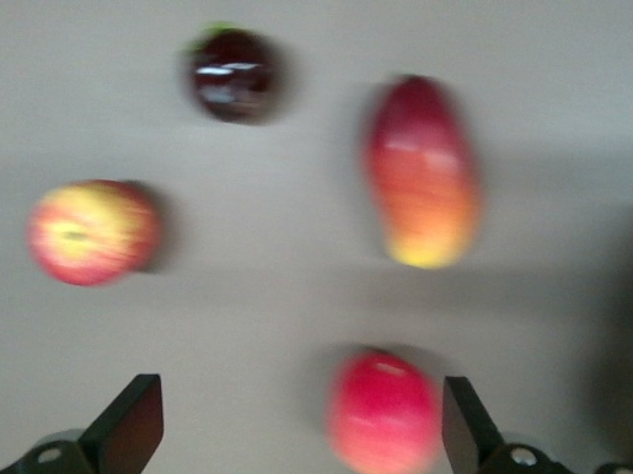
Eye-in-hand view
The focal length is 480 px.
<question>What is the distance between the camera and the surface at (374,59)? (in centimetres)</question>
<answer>32.4 centimetres</answer>
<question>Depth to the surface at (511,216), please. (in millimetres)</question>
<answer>330 millimetres</answer>
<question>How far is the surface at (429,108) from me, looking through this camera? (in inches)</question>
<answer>10.9 inches</answer>
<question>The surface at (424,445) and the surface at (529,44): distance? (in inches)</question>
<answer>10.7 inches</answer>
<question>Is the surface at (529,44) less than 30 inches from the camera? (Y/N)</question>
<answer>Y</answer>
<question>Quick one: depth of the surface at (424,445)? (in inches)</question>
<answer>12.0 inches</answer>
